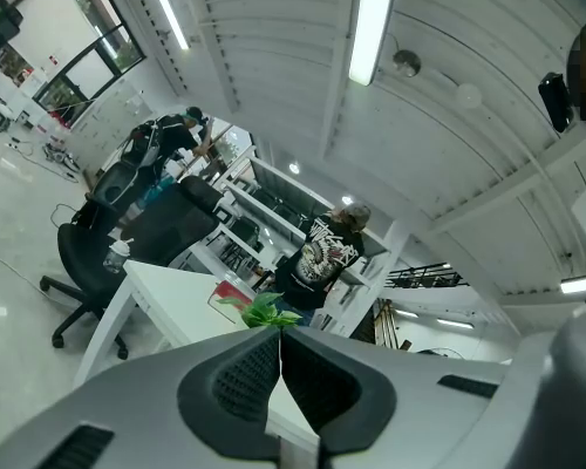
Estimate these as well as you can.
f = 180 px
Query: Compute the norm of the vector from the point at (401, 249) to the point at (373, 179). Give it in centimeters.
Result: About 117.0 cm.
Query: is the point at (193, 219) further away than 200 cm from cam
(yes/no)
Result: no
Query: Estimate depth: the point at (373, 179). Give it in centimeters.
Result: 270.4 cm, roughly.
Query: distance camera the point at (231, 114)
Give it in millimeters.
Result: I'd estimate 3247 mm.
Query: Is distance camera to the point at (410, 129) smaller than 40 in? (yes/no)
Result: no
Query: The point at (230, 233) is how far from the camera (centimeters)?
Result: Its depth is about 188.3 cm.
